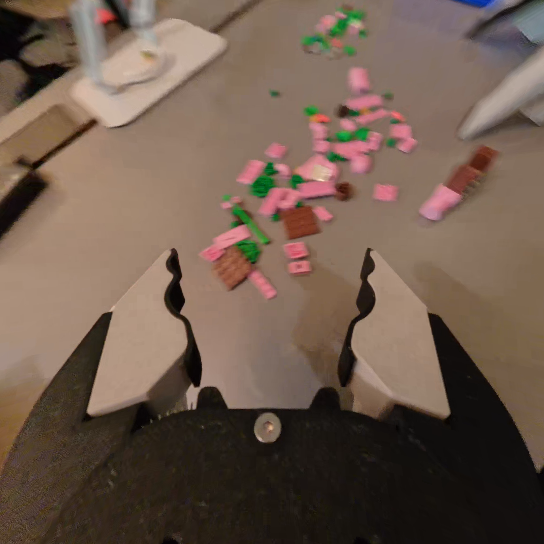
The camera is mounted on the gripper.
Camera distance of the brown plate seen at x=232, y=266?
21.9 cm
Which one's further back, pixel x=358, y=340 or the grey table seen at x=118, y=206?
the grey table seen at x=118, y=206
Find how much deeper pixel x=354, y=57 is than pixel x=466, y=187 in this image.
11.3 cm
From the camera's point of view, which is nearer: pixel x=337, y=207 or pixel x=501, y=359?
pixel x=501, y=359
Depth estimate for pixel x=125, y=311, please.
8.6 cm
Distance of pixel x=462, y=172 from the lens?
18.3 cm
